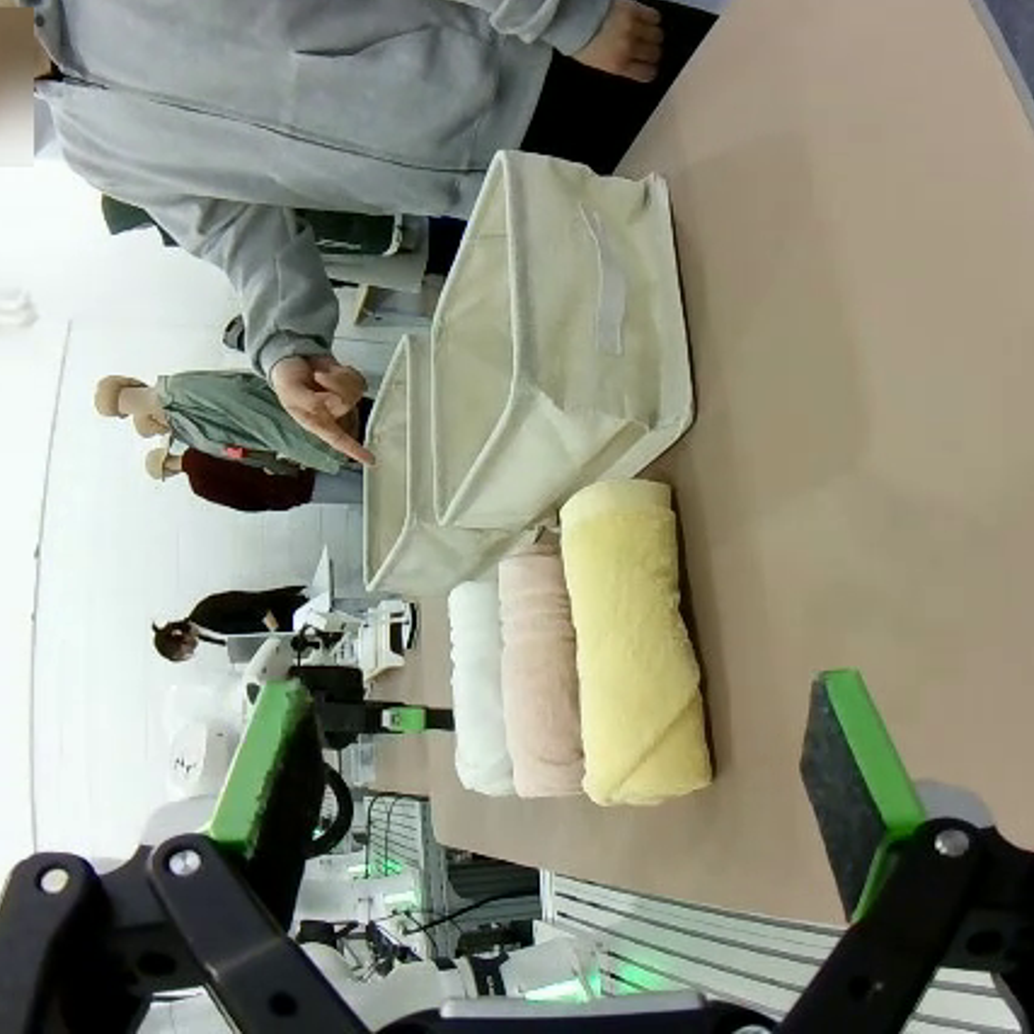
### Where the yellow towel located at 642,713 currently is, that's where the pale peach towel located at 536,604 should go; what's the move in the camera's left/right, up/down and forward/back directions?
3.0 inches to the right, 1.6 inches down, 7.4 inches back

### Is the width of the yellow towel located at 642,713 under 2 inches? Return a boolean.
false

